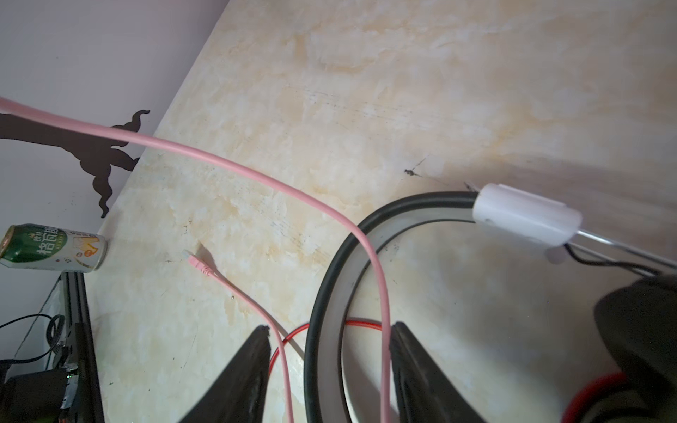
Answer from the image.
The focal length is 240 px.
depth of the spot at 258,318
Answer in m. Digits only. 0.221
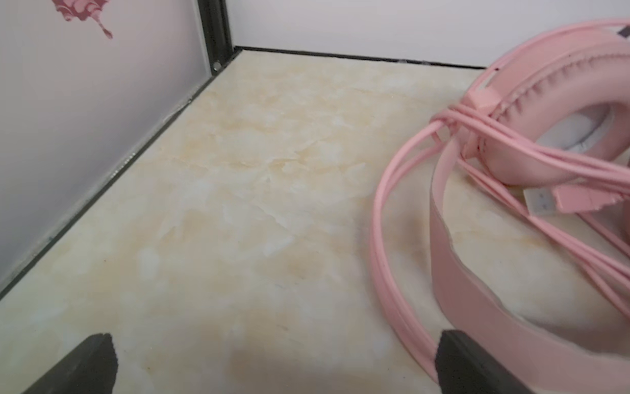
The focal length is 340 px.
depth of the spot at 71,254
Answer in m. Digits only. 0.226
